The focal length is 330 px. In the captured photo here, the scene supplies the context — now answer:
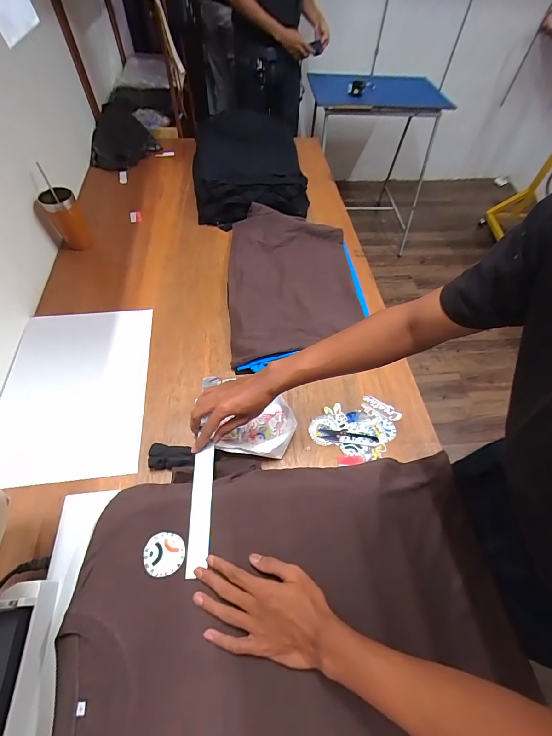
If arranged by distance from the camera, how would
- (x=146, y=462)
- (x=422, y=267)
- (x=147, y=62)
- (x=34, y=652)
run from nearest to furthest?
(x=34, y=652)
(x=146, y=462)
(x=147, y=62)
(x=422, y=267)

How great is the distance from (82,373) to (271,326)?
521mm

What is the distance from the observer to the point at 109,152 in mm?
1147

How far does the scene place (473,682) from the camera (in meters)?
0.311

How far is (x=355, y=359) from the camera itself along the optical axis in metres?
0.507

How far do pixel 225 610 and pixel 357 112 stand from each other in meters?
2.261

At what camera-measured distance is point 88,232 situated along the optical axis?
928 mm

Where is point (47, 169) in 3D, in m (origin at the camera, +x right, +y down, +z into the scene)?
(-0.598, -0.518, 0.873)

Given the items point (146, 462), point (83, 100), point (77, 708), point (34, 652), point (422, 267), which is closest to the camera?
point (77, 708)

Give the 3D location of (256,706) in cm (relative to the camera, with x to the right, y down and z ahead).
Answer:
(-2.2, 38.6, 38.1)

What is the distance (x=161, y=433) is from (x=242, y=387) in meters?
0.241

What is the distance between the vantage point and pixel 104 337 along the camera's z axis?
0.862 metres

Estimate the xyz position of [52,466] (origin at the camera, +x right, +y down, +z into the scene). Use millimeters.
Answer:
(-568, 251, 850)

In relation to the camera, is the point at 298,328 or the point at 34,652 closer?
the point at 34,652

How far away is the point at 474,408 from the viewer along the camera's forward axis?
1651 mm

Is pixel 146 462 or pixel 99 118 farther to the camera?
pixel 99 118

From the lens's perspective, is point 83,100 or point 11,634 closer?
point 11,634

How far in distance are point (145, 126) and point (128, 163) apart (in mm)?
214

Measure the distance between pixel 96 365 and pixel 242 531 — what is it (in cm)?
62.8

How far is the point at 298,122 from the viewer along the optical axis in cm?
218.9

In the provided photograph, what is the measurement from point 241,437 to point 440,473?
40.1cm

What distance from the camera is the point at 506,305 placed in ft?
1.106

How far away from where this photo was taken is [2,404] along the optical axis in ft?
2.680
